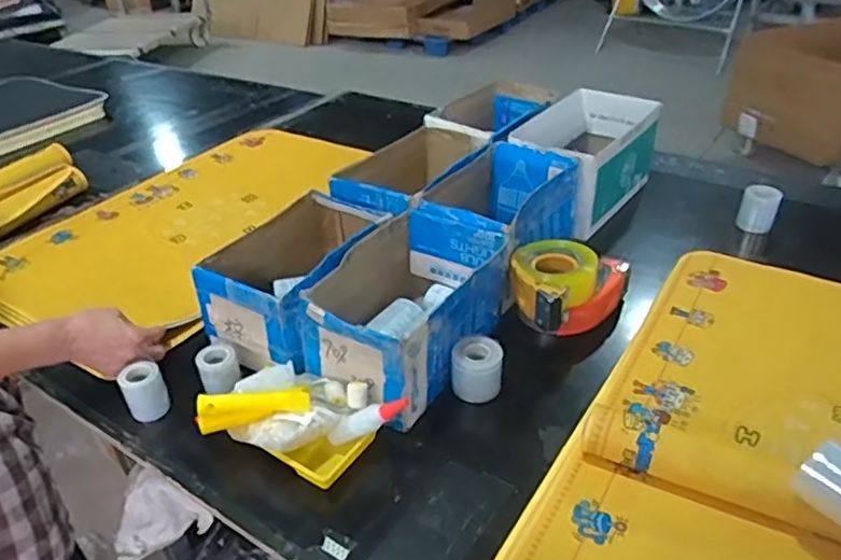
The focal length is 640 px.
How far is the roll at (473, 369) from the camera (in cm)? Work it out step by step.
Edge pixels: (477, 335), (477, 404)
Physical span ≈ 9.4 cm
Span in pixels = 404 - 335 = 69 px
Depth = focal length · physical span / span in pixels = 640 · 9.4 / 69 = 87.2 cm
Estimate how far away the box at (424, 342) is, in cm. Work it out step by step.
Edge pixels: (447, 207), (312, 373)
Physical span ≈ 30.3 cm
Span in pixels = √((447 - 312)² + (373 - 207)²) = 214 px
Depth = focal length · physical span / span in pixels = 640 · 30.3 / 214 = 90.6 cm
